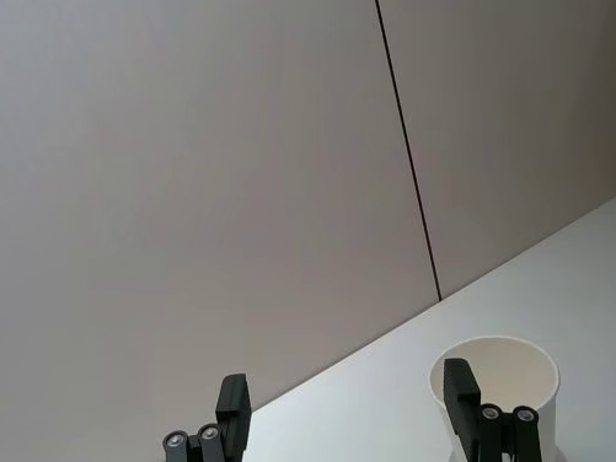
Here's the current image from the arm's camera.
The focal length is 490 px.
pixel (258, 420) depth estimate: 52 cm.
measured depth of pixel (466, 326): 56 cm.
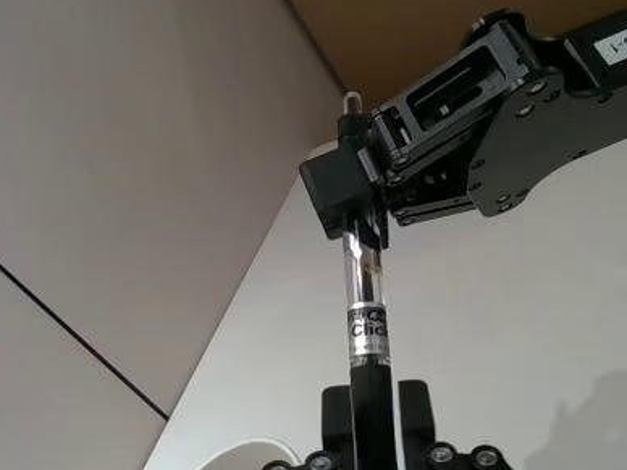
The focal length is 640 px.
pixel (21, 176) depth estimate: 52 cm.
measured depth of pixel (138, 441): 55 cm.
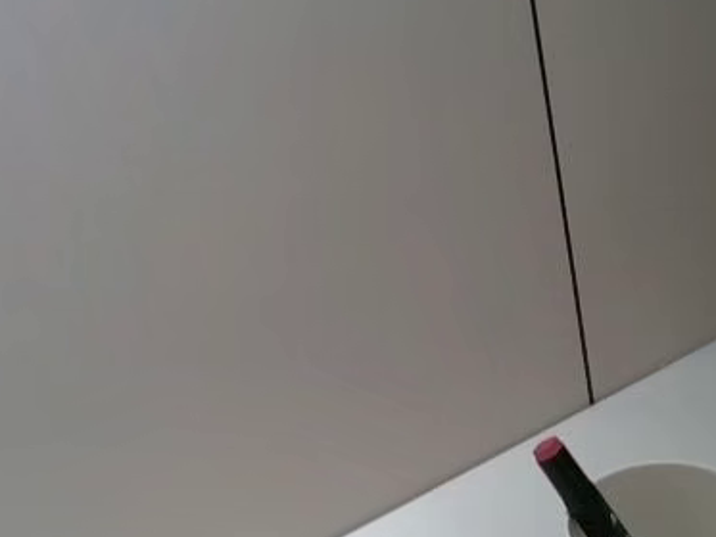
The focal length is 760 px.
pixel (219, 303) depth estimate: 47 cm.
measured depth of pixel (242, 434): 49 cm.
